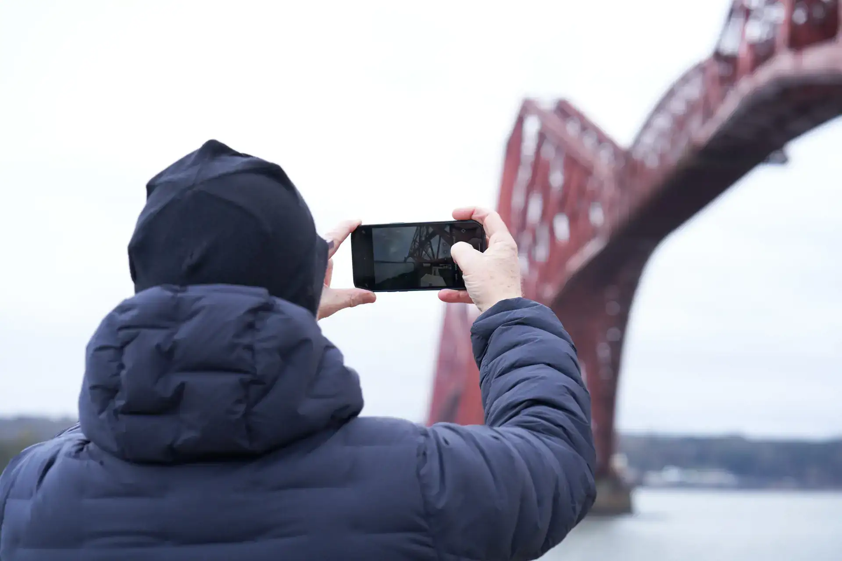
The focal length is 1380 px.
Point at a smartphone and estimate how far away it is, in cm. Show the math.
Location: (412, 254)
Opposite edges: (353, 262), (484, 244)
Size in pixels = √((484 - 353)² + (262 - 244)²) = 132 px
Actual size ≈ 14.0 cm
Distance from the camera = focal length × actual size / size in pixels = 1380 × 14.0 / 132 = 146.4 cm
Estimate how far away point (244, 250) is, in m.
1.145
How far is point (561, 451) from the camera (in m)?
1.179
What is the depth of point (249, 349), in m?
1.103
